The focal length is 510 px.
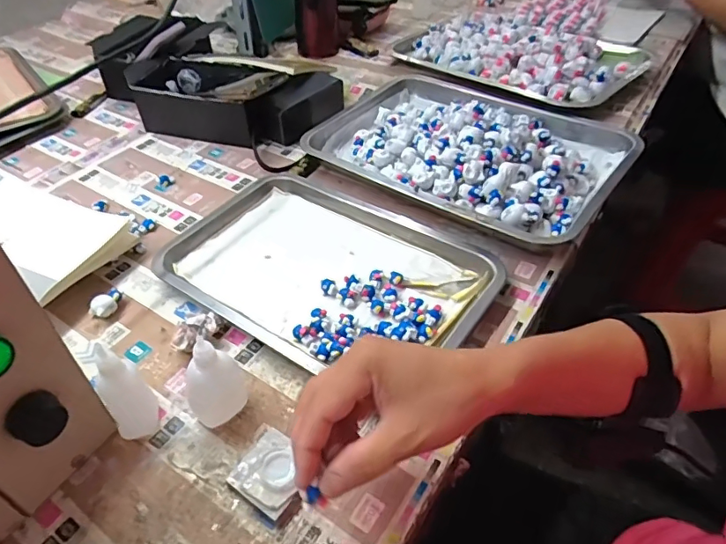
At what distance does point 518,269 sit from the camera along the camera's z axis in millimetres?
526

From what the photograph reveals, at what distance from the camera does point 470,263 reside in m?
0.522

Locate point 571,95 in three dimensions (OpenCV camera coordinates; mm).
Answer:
(285, -243, 720)

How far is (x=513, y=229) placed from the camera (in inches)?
19.98

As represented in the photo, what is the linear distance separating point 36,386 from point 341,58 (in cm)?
71.1

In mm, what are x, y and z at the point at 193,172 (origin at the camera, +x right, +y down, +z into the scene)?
(-231, -135, 674)

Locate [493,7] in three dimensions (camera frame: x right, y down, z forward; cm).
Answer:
(25.6, -52.2, 101.9)

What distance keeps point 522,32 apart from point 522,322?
55.5 centimetres

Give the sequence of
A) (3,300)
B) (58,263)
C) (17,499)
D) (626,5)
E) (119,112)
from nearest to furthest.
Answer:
(3,300), (17,499), (58,263), (119,112), (626,5)

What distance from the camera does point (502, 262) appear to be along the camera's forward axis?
527mm

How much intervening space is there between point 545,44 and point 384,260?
0.475 meters

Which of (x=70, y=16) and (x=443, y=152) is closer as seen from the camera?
(x=443, y=152)

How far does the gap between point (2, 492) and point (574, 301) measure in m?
1.516

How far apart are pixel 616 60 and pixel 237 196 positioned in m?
0.617

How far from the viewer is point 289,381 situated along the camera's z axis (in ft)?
1.396

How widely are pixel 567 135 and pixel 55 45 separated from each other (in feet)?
3.415

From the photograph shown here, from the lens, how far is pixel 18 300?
11.00 inches

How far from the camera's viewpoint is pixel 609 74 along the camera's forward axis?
2.493ft

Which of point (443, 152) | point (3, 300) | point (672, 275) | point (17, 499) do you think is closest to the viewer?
point (3, 300)

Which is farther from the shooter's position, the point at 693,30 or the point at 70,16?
the point at 70,16

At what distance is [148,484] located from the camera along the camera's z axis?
359mm

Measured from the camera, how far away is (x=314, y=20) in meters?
0.845

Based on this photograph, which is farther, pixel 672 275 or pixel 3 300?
pixel 672 275
